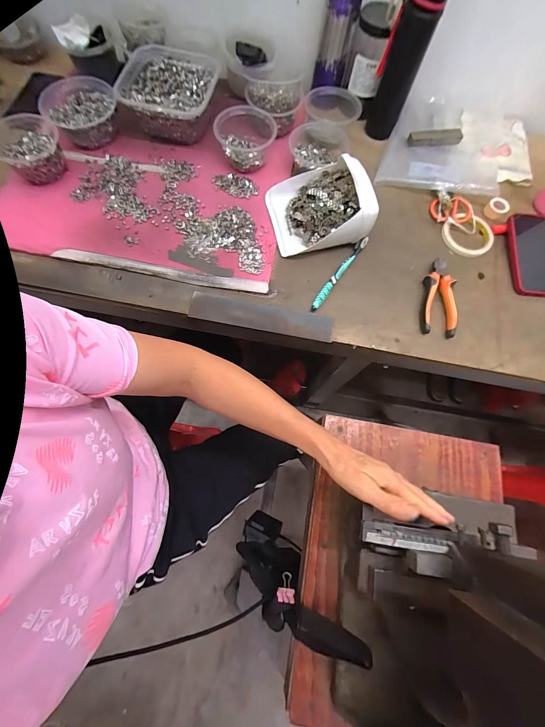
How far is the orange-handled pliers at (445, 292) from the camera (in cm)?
52.5
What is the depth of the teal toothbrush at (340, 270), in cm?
53.2
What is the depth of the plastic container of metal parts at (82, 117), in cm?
56.6
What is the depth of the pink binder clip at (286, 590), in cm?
45.2
